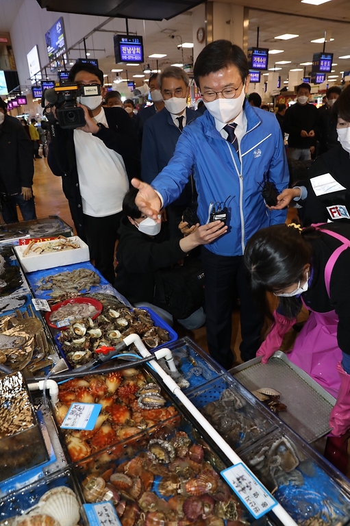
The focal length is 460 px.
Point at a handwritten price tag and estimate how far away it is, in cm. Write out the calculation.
Location: (249, 490)
Opposite edges: (229, 468), (268, 511)
Apparent size = √((268 − 229)² + (511 − 468)²) = 58 px
True size ≈ 16.1 cm
Distance = focal length × true size / apparent size = 460 × 16.1 / 58 = 127.7 cm
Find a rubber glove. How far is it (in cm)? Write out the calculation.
Location: (275, 336)
Opposite edges: (261, 362), (286, 317)
Apparent size = √((286 − 261)² + (362 − 317)²) = 51 px
True size ≈ 23.9 cm
Distance = focal length × true size / apparent size = 460 × 23.9 / 51 = 215.6 cm
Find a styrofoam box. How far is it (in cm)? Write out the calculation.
Location: (53, 257)
Opposite edges: (20, 261), (88, 252)
Apparent size = √((88 − 20)² + (261 − 252)²) = 69 px
True size ≈ 39.8 cm
Distance = focal length × true size / apparent size = 460 × 39.8 / 69 = 265.3 cm
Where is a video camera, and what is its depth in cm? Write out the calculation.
Location: (68, 103)
Opposite edges: (42, 114), (100, 90)
Apparent size = √((100 − 42)² + (114 − 90)²) = 63 px
True size ≈ 34.4 cm
Distance = focal length × true size / apparent size = 460 × 34.4 / 63 = 251.2 cm
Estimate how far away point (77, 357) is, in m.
1.832
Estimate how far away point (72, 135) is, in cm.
276.9
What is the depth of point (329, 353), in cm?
204.9
